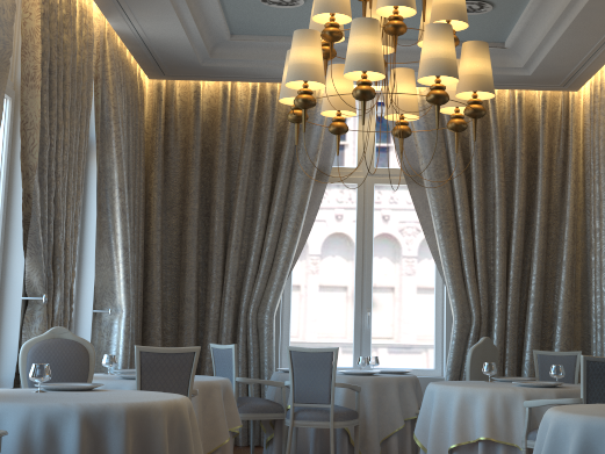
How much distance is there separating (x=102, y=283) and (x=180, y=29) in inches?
104

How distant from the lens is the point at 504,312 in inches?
448

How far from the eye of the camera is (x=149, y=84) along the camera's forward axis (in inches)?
474

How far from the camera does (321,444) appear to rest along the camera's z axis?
9.81 meters

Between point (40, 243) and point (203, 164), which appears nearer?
point (40, 243)

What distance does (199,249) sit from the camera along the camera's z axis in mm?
11831

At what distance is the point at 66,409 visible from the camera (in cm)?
548

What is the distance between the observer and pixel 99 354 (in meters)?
10.5

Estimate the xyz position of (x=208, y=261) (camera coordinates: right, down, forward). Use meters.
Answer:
(-1.04, 0.38, 11.61)

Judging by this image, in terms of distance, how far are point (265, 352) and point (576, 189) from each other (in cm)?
395

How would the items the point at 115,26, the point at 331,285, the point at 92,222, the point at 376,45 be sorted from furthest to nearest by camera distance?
1. the point at 331,285
2. the point at 92,222
3. the point at 115,26
4. the point at 376,45

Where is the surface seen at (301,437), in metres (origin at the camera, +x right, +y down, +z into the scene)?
(-0.01, 1.99, 9.96)

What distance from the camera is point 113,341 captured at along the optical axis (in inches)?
413

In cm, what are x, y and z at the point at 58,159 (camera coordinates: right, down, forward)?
(-191, -53, 819)

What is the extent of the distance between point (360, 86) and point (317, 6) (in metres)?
0.72

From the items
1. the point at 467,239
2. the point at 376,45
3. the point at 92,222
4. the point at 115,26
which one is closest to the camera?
the point at 376,45

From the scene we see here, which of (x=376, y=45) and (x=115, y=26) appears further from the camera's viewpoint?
(x=115, y=26)

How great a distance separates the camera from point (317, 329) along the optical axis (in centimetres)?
1835

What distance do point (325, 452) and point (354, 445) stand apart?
0.47m

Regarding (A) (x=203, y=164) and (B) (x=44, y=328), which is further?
(A) (x=203, y=164)

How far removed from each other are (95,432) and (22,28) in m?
3.50

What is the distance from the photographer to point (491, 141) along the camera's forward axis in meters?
11.7

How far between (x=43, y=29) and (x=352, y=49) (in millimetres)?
2865
